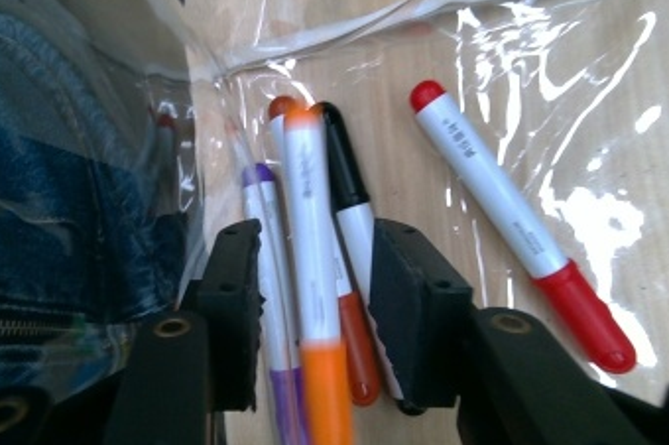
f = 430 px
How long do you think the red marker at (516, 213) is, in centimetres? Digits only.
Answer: 13.5
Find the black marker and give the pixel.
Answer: (347, 186)
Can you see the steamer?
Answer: no
